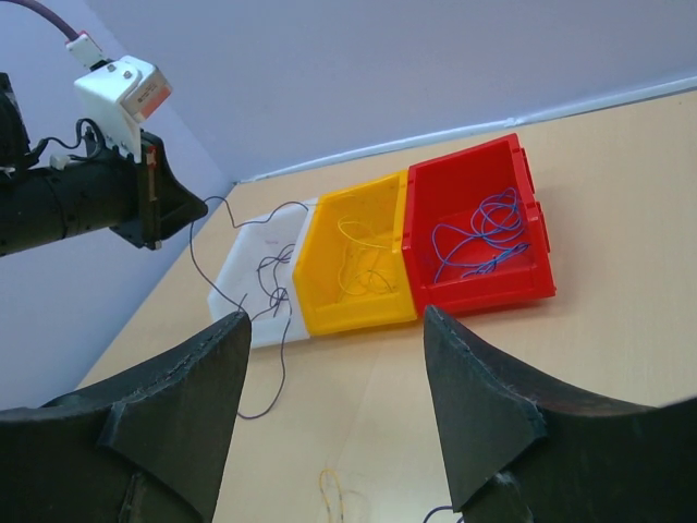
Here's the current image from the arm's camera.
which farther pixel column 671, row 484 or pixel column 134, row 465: pixel column 134, row 465
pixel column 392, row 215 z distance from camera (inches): 20.6
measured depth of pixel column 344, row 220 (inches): 21.1
